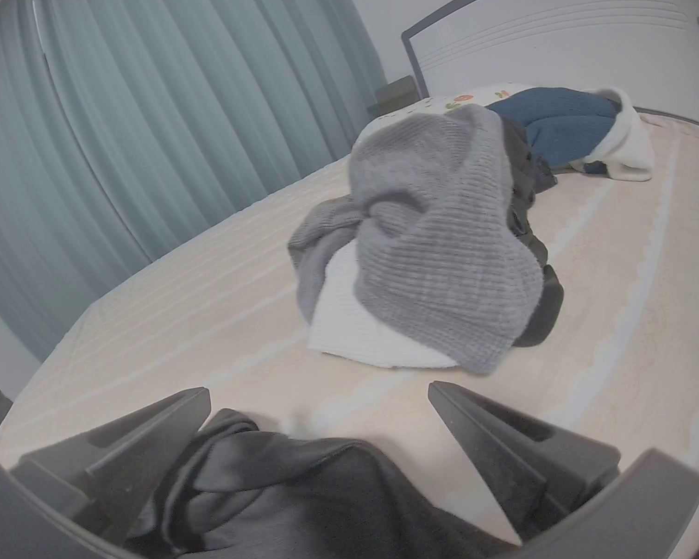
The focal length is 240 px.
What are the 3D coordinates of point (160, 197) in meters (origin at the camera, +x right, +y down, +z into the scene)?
(-0.961, -0.424, 0.958)

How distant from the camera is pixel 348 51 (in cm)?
101.7

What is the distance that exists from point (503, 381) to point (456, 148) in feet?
0.434

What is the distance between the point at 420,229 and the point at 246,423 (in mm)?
125

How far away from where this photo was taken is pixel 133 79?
638mm

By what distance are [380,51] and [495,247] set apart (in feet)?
5.351

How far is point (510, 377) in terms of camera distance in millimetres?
113

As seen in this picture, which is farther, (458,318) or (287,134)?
(287,134)

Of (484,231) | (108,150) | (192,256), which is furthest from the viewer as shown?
(108,150)

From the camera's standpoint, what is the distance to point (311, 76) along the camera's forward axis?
3.318ft

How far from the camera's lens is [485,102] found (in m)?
0.443

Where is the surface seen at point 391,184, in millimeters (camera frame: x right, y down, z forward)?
(26, -55, 134)

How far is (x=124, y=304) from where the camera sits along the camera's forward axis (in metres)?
0.503

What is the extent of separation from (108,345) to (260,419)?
43.8 cm

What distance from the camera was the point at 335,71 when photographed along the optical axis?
3.462 ft

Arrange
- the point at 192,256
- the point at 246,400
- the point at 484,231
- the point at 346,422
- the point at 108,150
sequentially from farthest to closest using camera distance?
the point at 108,150 → the point at 192,256 → the point at 246,400 → the point at 346,422 → the point at 484,231

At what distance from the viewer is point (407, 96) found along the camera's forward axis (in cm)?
101.1

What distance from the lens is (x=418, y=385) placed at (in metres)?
0.129

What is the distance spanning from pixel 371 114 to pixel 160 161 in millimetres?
1218

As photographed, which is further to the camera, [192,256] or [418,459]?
[192,256]

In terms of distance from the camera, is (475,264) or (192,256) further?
(192,256)

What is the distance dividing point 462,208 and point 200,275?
18.40 inches

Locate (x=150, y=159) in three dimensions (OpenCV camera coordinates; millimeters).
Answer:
(-975, -604, 861)
